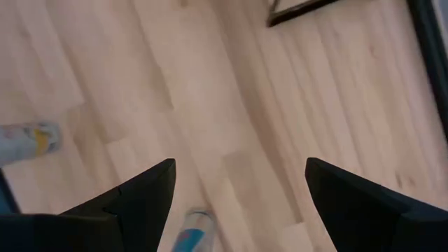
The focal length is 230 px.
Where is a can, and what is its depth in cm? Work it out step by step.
Position in the image: (198, 231)
Opposite edges: (181, 229), (213, 235)
Apparent span = sqrt((213 - 181)^2 + (235 - 229)^2) = 33 px
True span: about 4.9 cm
Depth = focal length * true span / apparent span = 230 * 4.9 / 33 = 34.2 cm
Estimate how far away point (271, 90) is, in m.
0.361
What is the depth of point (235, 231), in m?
0.391
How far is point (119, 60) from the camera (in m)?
0.371
